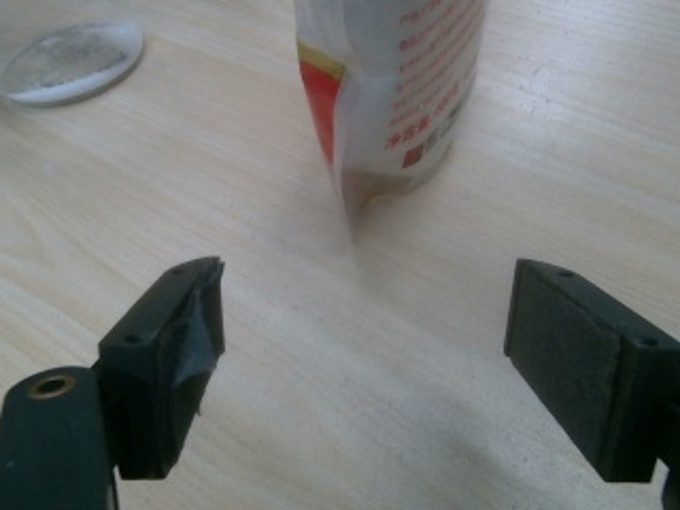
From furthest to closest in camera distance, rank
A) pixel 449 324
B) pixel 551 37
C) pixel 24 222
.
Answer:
pixel 551 37
pixel 24 222
pixel 449 324

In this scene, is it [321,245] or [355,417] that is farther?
[321,245]

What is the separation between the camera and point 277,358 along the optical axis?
0.140 m

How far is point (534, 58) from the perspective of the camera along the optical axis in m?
0.220

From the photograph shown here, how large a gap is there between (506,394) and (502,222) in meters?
0.063

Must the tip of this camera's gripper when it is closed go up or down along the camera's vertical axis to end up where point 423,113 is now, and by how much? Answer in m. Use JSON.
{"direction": "up", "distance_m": 0.050}

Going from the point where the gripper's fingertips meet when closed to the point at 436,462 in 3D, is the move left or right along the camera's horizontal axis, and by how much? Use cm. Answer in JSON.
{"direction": "right", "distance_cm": 2.1}

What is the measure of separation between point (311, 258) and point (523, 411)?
0.080 metres

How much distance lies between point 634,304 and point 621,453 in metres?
0.094

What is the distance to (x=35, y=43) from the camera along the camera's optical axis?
0.250 m

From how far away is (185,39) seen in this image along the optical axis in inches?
9.56

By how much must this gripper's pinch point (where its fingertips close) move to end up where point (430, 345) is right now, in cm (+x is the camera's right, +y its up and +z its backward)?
(2.3, -2.1, -2.8)

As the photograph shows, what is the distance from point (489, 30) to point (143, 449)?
243mm

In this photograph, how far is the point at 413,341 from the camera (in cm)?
14.1

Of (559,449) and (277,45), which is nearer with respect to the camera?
(559,449)

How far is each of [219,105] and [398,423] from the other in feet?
0.520

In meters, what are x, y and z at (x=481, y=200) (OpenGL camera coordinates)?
(0.052, 0.020, -0.172)

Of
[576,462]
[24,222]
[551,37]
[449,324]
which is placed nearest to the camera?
[576,462]

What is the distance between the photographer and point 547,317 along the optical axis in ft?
0.278

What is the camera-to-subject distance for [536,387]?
0.088 metres

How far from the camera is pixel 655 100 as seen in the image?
0.654 feet

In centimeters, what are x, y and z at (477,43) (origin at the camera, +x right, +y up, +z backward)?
(4.4, 6.8, -15.1)

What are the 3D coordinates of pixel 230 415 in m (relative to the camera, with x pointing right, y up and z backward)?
(-0.031, -0.046, -0.130)

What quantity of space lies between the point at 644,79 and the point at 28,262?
10.44 inches

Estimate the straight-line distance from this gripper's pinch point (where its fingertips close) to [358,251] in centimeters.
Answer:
4.9

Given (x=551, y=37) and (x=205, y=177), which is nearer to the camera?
(x=205, y=177)

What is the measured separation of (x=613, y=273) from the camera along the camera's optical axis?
15.3 centimetres
